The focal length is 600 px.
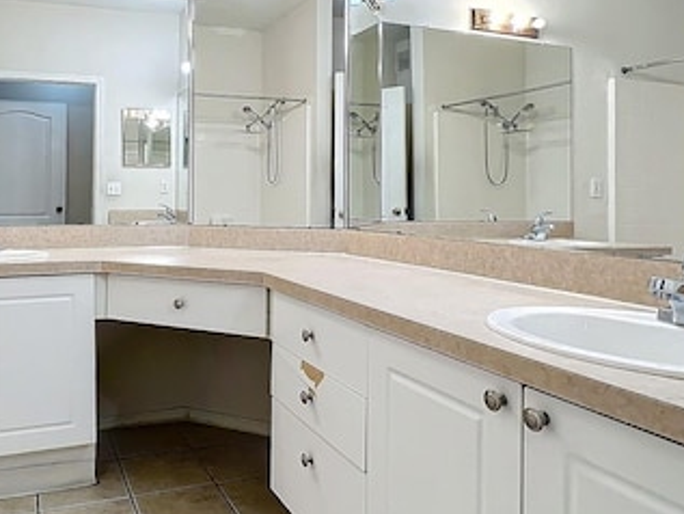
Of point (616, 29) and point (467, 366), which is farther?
point (616, 29)

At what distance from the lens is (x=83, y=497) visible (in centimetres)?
195

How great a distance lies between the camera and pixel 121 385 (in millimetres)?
2569

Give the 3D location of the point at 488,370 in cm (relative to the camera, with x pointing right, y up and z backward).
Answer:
(21, -17, -100)

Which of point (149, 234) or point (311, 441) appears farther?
point (149, 234)

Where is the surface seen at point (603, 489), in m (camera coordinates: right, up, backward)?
(0.31, -0.28, -0.84)

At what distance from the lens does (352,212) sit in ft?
7.88

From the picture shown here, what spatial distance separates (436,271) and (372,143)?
0.61m

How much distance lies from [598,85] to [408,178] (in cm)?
72

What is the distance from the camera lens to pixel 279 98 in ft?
8.02

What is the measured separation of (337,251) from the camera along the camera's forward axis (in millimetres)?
2401

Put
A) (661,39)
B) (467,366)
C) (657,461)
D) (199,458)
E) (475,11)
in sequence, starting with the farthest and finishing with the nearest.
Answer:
(199,458)
(475,11)
(661,39)
(467,366)
(657,461)

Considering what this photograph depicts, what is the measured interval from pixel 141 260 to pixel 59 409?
1.86 feet

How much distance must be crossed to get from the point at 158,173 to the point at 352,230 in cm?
87

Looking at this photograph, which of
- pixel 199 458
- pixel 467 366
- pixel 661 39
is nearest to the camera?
pixel 467 366

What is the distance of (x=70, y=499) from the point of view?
1.93 meters

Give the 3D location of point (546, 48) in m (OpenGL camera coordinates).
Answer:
(0.50, 0.53, -1.60)

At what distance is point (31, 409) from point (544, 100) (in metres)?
1.79

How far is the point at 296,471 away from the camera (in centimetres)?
161

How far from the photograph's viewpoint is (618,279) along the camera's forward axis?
1.42m

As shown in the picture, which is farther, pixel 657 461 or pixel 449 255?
pixel 449 255

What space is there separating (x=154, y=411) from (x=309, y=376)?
1.43m

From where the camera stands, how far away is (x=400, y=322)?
1167mm
